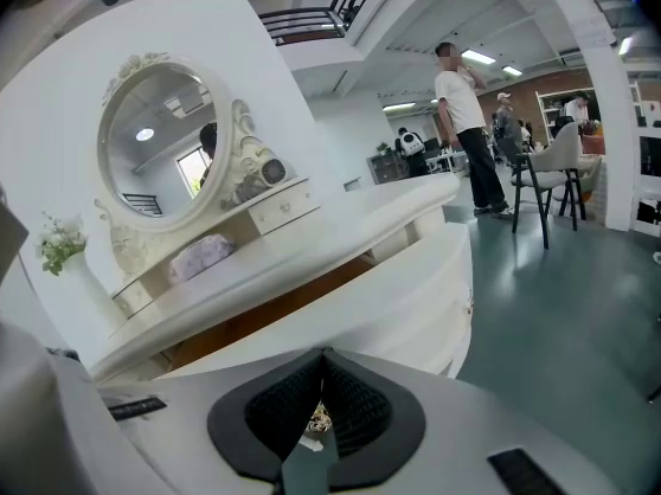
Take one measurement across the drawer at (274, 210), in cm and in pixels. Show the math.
Physical span ~ 15.8 cm
Edges: (253, 222), (310, 192)
Apparent span = sqrt((310 - 253)**2 + (222 - 192)**2) = 64 px
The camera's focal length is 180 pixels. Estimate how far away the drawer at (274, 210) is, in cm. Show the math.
Distance from the camera = focal length * physical span / apparent span = 180 * 15.8 / 64 = 44.4 cm
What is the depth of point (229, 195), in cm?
47.0
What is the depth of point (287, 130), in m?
0.48
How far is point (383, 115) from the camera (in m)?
3.08
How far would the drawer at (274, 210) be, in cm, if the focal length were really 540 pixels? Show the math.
Distance from the camera = focal length * physical span / apparent span = 540 * 15.8 / 64 = 133.3 cm
